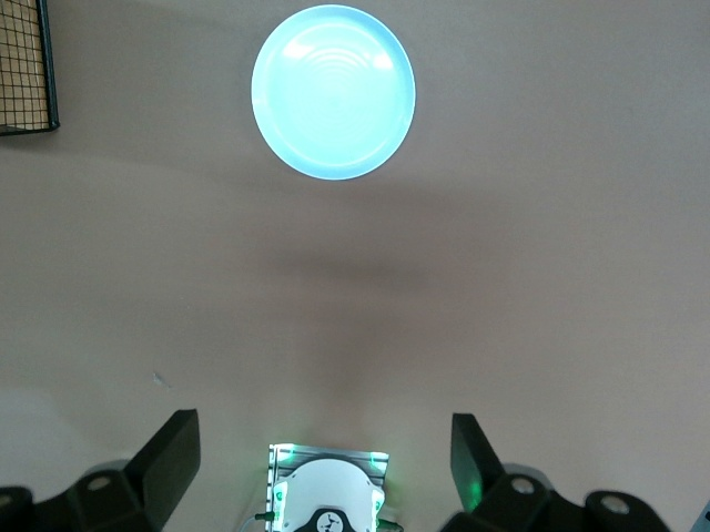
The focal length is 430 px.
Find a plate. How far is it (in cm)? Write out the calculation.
Location: (334, 96)
Edges: (252, 92), (414, 92)
Span in the image = 414 - 252 = 162 px
Physical span: about 18.6 cm
Depth = focal length * physical span / span in the image = 430 * 18.6 / 162 = 49.4 cm
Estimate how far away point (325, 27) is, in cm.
47.3
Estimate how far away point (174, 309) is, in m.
0.603
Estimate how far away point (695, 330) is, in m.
0.620
